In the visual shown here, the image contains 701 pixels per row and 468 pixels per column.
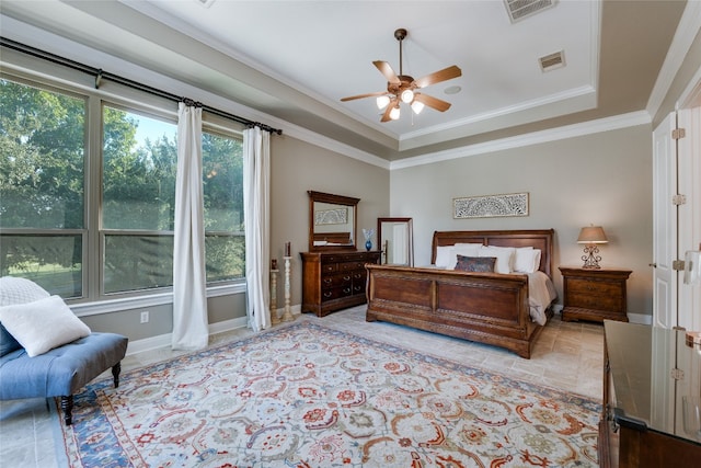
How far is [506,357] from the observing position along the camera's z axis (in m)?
3.04

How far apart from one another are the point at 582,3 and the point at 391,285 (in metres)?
3.40

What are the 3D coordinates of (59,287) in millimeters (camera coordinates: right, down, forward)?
(-2680, 495, 2764)

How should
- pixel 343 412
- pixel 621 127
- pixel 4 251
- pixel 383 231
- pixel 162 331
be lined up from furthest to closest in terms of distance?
pixel 383 231
pixel 621 127
pixel 162 331
pixel 4 251
pixel 343 412

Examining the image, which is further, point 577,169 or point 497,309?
point 577,169

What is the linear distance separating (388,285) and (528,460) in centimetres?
263

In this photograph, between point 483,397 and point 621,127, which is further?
point 621,127

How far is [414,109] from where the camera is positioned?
3.15 metres

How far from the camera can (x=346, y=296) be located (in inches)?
199

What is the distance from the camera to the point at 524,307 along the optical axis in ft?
10.0

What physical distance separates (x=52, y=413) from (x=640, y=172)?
6.79 metres

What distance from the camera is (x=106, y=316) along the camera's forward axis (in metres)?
2.99

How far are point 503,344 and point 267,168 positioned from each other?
142 inches

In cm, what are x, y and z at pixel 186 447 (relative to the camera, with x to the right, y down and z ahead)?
(-95, 124, 175)

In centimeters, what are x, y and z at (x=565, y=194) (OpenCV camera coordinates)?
(339, -62, 472)

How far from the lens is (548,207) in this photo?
4.86 m

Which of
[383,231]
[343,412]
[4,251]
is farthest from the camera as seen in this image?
[383,231]

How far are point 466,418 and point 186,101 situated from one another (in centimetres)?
405

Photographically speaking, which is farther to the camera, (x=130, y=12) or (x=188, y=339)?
(x=188, y=339)

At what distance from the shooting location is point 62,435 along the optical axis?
1.83m

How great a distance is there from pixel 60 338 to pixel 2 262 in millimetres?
1042

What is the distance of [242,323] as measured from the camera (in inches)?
161

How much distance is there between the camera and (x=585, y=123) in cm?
451
